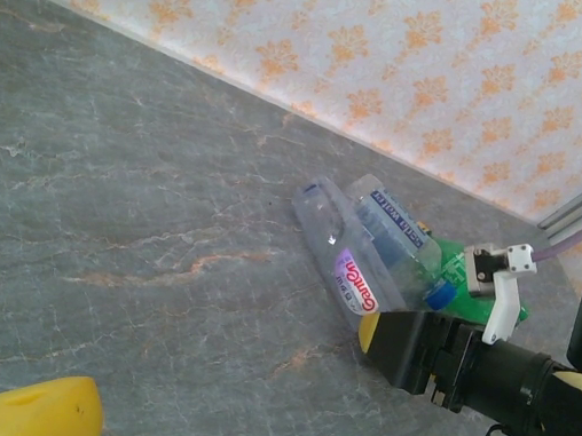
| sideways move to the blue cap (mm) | 131 to the right |
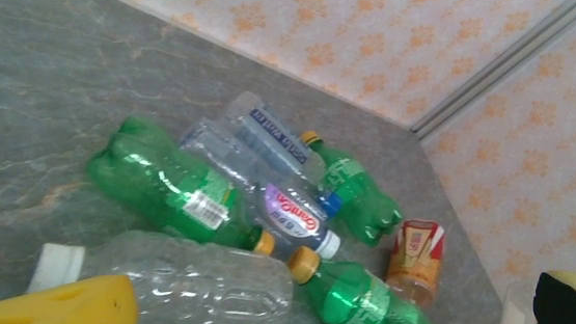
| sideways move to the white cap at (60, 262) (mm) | 152 to the left |
